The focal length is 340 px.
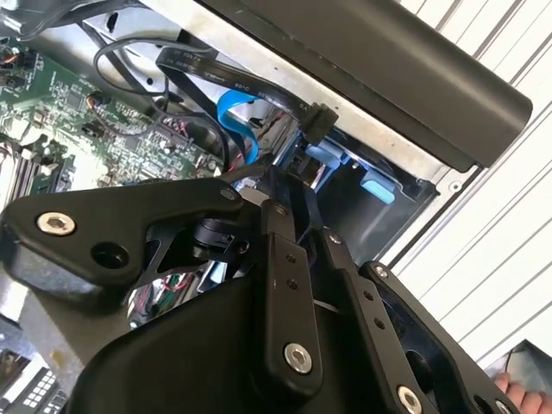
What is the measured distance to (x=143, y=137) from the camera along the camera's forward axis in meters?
0.30

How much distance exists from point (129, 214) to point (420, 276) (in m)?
0.34

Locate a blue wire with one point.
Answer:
(222, 111)

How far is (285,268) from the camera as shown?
89 mm

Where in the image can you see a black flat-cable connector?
(318,122)

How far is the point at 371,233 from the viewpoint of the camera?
19.4 cm

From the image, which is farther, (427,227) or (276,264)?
(427,227)

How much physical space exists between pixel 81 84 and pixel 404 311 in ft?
1.02

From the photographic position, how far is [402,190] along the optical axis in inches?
6.42

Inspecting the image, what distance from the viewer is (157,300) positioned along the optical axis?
0.30 metres

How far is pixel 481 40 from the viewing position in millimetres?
260

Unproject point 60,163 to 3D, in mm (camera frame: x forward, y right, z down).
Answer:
(323, -204, -40)

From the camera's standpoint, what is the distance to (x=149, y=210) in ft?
0.29

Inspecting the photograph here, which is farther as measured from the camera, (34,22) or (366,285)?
(34,22)

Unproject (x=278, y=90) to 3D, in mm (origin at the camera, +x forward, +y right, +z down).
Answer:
(125, 1, -42)

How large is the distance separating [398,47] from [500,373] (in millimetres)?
698

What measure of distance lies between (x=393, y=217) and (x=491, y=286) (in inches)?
10.14

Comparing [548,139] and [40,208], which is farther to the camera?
[548,139]

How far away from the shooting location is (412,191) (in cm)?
16.0
